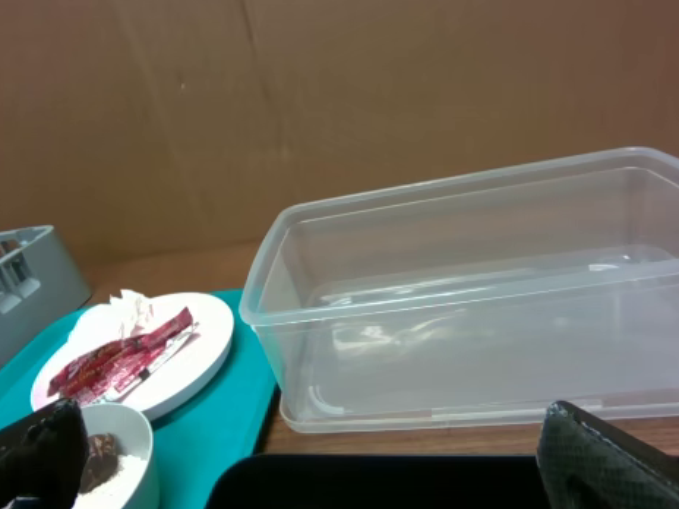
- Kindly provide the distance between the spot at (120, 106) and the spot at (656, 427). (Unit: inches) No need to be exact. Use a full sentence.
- The segment joining the spot at (120, 106) and the spot at (656, 427) has a length of 25 inches.
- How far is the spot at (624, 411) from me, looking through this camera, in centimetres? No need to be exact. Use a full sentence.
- Measured from the camera, the spot at (624, 411) is 30 centimetres away.
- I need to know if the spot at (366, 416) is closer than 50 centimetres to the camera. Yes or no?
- yes
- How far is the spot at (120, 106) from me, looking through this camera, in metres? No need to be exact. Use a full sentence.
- The estimated depth of the spot at (120, 106) from the camera is 0.59 metres.
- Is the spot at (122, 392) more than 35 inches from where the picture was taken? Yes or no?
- no
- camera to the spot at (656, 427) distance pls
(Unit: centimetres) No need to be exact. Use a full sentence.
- In camera coordinates, the spot at (656, 427) has a depth of 29 centimetres.
